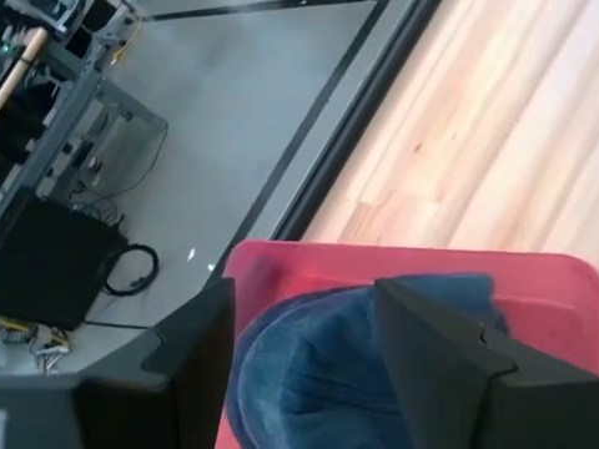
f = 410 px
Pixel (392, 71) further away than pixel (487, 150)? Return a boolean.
True

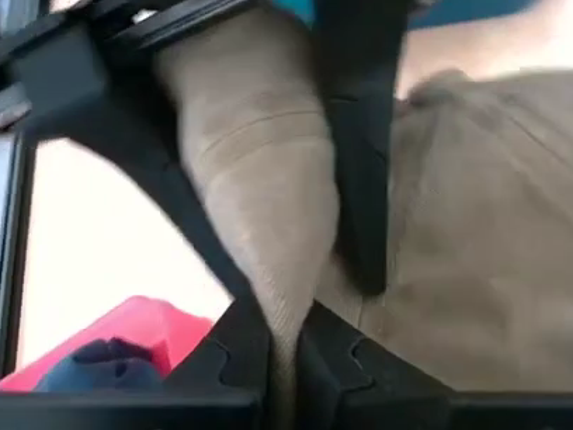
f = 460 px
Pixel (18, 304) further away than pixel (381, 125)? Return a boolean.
True

